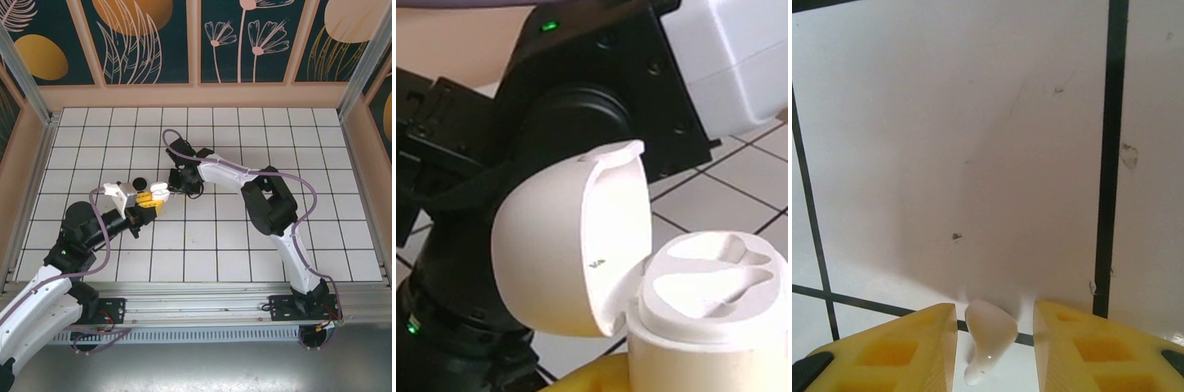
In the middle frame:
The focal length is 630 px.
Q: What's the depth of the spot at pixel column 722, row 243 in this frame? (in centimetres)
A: 8.9
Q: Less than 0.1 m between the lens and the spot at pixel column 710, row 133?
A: no
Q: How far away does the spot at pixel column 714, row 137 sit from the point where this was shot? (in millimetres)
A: 204
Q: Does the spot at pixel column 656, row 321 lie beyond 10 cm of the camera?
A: no
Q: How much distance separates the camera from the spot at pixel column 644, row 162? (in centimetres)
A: 20.9
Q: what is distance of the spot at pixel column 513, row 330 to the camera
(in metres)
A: 0.262
